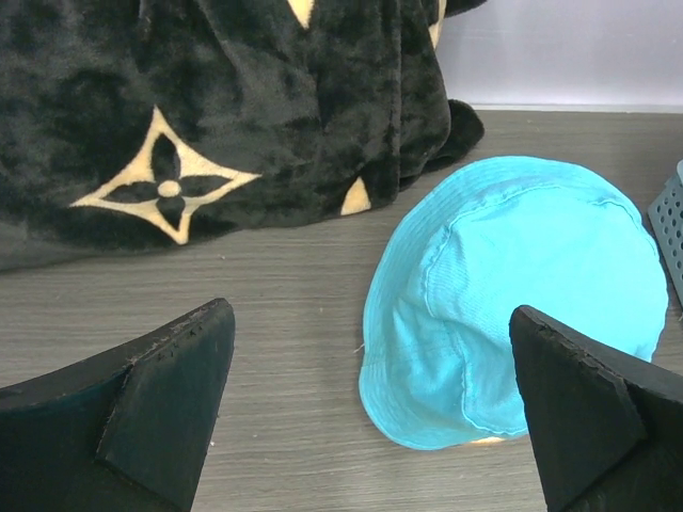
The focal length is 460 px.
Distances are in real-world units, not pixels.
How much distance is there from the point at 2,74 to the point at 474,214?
1.039 ft

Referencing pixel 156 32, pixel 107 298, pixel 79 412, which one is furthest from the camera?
pixel 107 298

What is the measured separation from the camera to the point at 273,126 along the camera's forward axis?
1.265 ft

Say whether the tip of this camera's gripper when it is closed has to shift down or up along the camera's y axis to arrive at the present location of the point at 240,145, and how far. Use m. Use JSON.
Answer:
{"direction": "up", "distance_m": 0.113}

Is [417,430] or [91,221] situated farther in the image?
[91,221]

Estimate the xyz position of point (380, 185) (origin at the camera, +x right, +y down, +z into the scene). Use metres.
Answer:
(0.042, -0.075, 0.487)

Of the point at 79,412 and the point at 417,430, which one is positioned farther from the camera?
the point at 417,430

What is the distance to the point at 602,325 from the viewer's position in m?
0.225

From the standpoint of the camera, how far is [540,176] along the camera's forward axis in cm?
27.5

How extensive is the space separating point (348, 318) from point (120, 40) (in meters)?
0.298

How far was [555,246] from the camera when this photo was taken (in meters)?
0.234

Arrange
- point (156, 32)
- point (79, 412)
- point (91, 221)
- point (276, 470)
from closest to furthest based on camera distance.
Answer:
point (79, 412)
point (156, 32)
point (276, 470)
point (91, 221)

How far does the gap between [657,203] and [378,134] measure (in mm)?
342

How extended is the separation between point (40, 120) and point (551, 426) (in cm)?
37.9

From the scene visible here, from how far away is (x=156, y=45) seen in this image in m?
0.321

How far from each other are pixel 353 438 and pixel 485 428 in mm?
186

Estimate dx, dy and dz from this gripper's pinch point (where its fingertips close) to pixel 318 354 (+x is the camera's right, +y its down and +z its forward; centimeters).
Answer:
(-3.0, 7.7, 29.9)

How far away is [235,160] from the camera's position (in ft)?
1.355

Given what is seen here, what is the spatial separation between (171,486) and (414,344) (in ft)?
0.668

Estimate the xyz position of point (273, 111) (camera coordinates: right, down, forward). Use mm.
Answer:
(-53, -116, 374)

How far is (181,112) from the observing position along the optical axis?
0.359 meters

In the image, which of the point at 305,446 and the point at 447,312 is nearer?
the point at 447,312

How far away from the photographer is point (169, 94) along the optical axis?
346 mm

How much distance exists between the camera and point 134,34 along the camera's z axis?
1.031ft

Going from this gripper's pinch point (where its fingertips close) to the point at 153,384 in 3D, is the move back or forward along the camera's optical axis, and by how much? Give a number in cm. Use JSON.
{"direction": "back", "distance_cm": 5.0}

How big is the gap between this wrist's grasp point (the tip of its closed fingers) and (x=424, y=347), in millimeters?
147

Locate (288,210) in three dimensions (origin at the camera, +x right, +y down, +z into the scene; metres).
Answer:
(-0.054, -0.047, 0.487)
